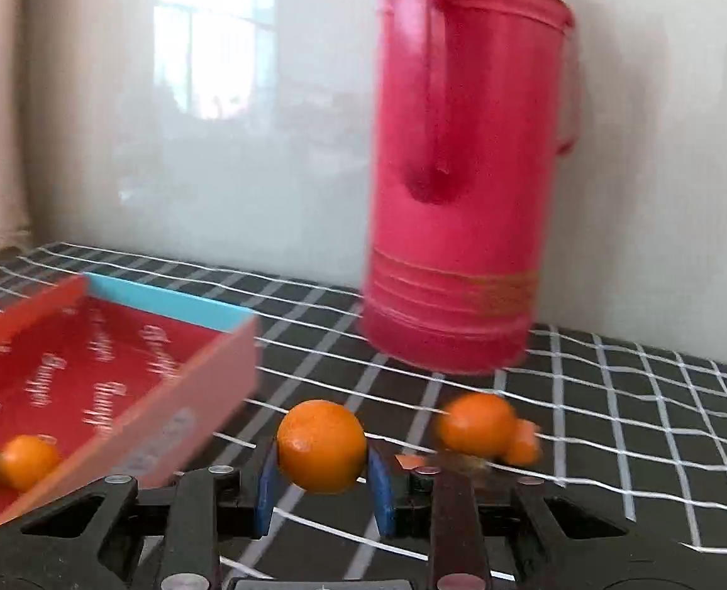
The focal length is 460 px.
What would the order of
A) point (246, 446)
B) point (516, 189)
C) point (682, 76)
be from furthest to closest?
point (682, 76) → point (516, 189) → point (246, 446)

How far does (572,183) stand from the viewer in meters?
0.406

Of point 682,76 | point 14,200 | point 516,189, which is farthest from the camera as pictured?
point 14,200

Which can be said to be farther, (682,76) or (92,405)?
(682,76)

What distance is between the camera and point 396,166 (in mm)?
317

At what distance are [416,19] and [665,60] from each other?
28.4 centimetres

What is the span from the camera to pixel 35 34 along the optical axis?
52.8 cm

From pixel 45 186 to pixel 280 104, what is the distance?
43.7cm

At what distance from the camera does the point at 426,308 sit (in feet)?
1.096

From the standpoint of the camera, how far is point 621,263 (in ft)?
1.351

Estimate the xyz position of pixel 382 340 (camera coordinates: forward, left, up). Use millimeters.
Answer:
(363, -15, -35)

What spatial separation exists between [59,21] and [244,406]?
65.7 cm

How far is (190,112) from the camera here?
50.2 centimetres

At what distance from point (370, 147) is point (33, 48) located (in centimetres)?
58.7

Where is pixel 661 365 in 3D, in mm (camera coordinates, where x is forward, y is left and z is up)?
(371, -278, -58)

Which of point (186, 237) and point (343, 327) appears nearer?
point (343, 327)

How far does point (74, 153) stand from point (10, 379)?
1.465 ft

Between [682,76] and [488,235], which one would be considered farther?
[682,76]

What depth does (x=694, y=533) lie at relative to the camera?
0.193m

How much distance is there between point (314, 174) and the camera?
0.483 metres

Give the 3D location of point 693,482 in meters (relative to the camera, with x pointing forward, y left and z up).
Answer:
(0.231, -0.217, -0.113)

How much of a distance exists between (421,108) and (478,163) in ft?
0.188

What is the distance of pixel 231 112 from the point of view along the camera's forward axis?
1.600 feet
